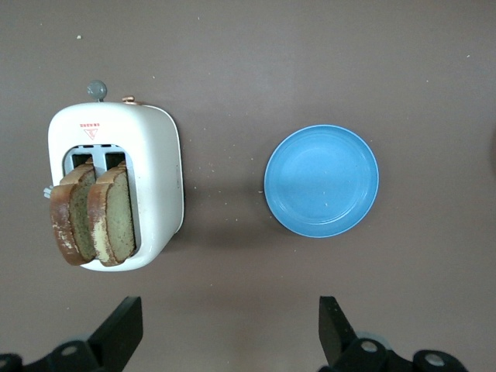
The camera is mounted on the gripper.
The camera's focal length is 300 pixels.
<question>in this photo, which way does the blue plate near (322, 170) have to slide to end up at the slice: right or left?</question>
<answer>left</answer>
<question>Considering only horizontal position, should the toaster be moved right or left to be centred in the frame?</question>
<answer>right</answer>
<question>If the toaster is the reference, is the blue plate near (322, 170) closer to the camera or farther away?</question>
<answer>farther</answer>
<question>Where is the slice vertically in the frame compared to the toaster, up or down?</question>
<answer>down</answer>
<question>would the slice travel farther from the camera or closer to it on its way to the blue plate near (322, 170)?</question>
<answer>farther</answer>
